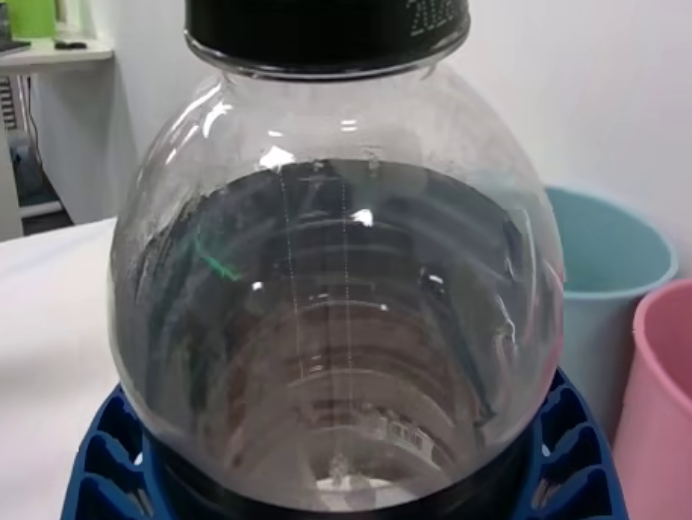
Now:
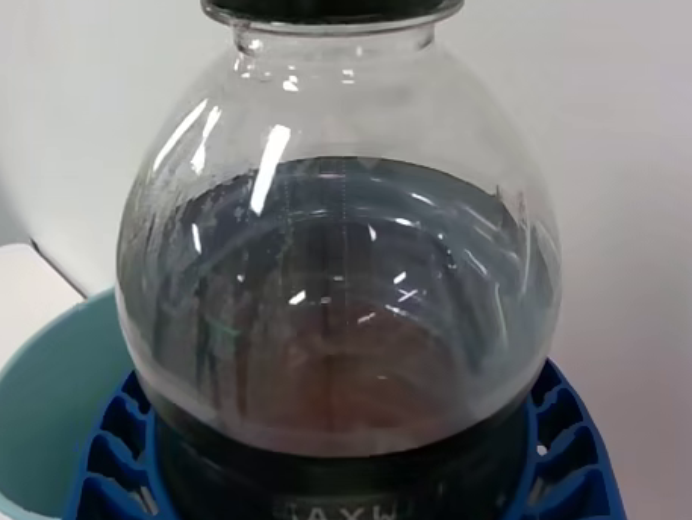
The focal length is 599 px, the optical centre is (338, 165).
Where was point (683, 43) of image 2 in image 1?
out of view
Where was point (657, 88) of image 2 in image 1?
out of view
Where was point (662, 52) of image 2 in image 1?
out of view
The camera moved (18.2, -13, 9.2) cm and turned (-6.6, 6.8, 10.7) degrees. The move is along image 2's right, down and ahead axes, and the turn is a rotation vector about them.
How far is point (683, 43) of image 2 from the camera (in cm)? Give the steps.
Same point in image 1: out of view, so can't triangulate
Estimated depth ≈ 19.3 cm
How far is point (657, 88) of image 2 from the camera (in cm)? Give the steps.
Same point in image 1: out of view, so can't triangulate
Estimated depth ≈ 20.4 cm
